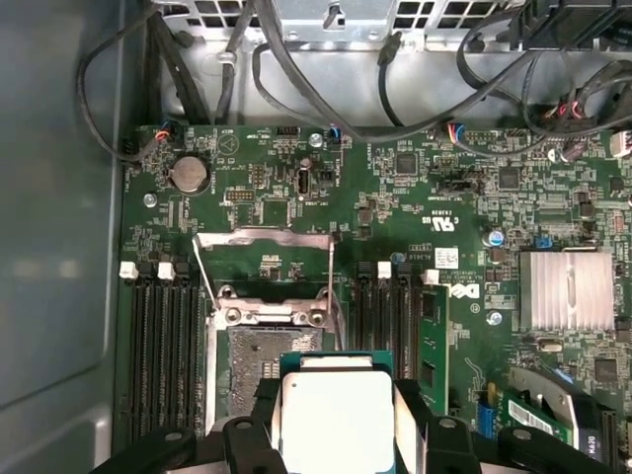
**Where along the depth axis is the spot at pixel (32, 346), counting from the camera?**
approximately 160 millimetres

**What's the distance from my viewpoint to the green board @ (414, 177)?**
approximately 222 millimetres

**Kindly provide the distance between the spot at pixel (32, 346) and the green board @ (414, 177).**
approximately 201 millimetres

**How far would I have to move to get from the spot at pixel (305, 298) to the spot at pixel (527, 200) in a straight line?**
approximately 137 millimetres

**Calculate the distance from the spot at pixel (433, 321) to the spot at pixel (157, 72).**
approximately 220 millimetres

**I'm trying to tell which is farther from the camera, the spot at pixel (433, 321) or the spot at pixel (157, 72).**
the spot at pixel (157, 72)

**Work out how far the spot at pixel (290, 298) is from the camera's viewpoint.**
approximately 219 millimetres

